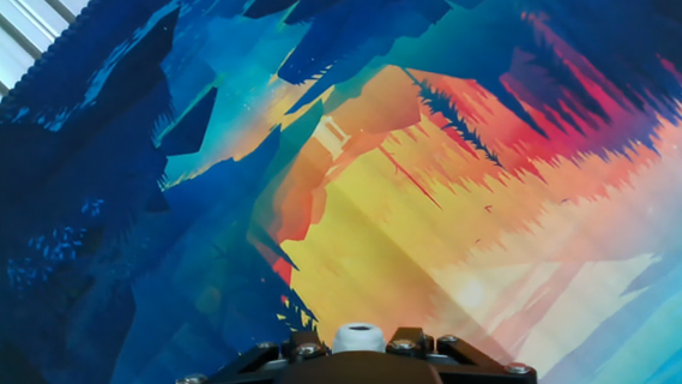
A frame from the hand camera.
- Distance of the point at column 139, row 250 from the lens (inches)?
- I'd say 19.6 in.
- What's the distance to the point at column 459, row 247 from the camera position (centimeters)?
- Its depth is about 48.2 cm.
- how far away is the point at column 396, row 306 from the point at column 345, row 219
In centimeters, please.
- Just about 9.1 cm.
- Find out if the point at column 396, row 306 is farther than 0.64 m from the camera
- no
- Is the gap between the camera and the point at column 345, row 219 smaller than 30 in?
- yes
